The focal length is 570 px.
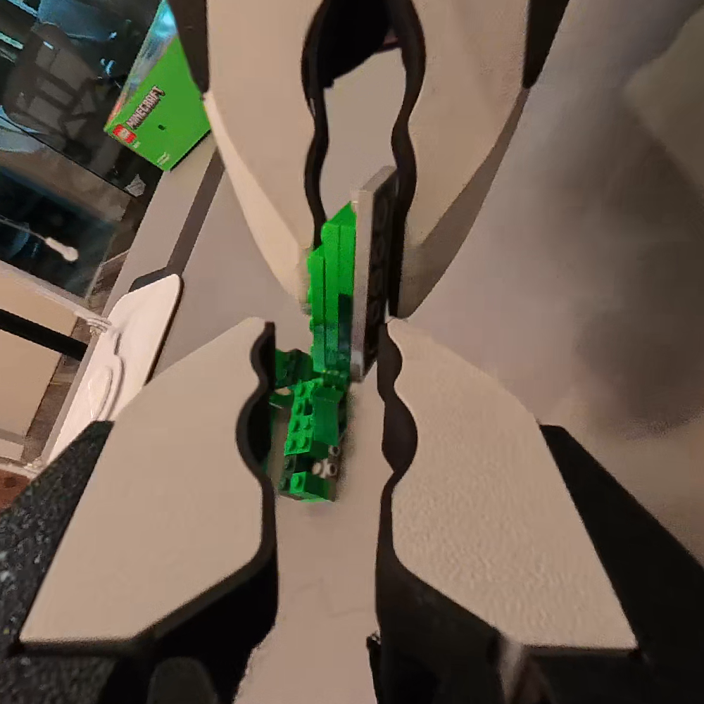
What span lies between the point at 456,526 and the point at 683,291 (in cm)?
11.8

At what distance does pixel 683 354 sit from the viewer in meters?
0.152

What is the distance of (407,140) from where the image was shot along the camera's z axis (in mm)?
125

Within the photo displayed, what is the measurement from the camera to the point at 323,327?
0.433 ft

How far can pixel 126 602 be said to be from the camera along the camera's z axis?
64 mm

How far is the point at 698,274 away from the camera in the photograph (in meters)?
0.158

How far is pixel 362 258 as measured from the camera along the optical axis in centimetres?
12.1

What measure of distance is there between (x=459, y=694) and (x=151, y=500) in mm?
46

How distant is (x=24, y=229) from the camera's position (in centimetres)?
371.9

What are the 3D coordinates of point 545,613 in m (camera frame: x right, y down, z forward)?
(0.022, 0.031, 0.066)

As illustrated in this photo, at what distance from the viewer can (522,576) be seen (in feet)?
0.232

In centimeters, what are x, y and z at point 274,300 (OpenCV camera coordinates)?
(-4.7, -2.9, 32.6)

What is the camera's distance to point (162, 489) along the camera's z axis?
0.262 ft

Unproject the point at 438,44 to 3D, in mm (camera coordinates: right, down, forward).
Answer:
(17, -63, 120)
